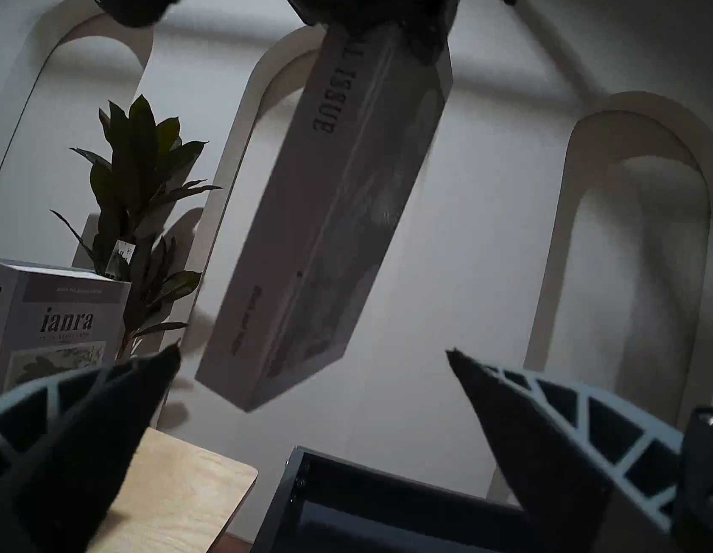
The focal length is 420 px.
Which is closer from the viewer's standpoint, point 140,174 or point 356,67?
point 356,67

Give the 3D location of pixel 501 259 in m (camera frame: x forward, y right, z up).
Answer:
(1.515, 0.526, 0.056)

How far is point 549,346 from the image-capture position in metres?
1.667

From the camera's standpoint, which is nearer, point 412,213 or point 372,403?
point 372,403

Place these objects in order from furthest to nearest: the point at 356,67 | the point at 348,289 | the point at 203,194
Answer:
the point at 203,194, the point at 348,289, the point at 356,67

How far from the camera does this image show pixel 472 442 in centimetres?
145.4

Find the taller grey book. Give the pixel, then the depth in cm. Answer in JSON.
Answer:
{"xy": [331, 205], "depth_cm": 21.1}

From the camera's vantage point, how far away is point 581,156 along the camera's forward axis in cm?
174.2

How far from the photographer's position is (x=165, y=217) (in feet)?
5.075

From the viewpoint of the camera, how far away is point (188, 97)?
159.5 centimetres

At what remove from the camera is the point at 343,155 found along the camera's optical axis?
20.8cm

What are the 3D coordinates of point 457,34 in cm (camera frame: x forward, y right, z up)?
(160.2, 42.9, 98.9)

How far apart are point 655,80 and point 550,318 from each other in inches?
43.30

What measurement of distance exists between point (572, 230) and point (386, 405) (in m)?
1.046

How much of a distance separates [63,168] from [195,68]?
0.854 metres

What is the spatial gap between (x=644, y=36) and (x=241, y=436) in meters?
2.431

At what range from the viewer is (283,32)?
1.612 m

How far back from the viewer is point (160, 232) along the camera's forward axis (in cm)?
154.7
